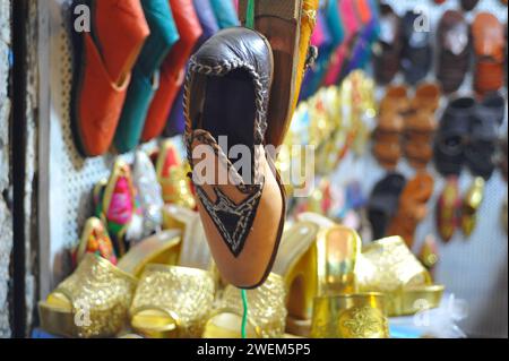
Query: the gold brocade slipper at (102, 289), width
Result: About 0.10 m.
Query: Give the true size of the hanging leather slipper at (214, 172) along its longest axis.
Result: About 0.25 m.
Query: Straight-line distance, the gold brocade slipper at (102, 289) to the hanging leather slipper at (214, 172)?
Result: About 0.40 m.
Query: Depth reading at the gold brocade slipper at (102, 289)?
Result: About 1.47 m.
